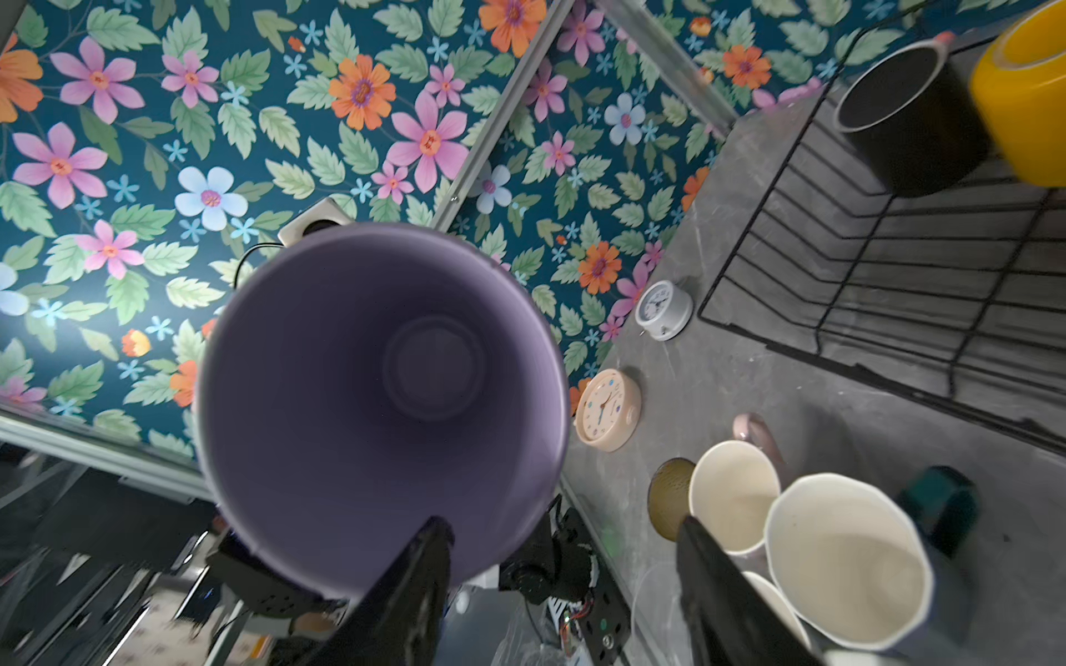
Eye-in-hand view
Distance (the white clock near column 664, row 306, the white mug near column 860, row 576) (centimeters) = 37.0
